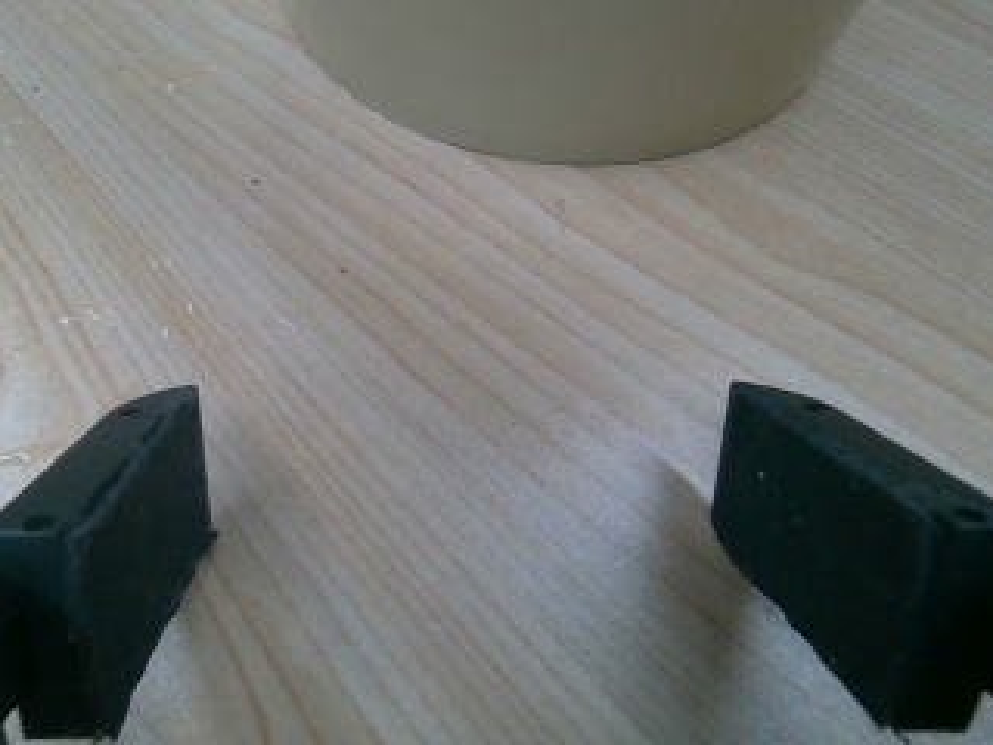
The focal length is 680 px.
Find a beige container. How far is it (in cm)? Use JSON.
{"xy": [566, 82], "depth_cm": 12.2}
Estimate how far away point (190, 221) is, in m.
0.132
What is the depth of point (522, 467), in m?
0.107
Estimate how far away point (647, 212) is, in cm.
13.3
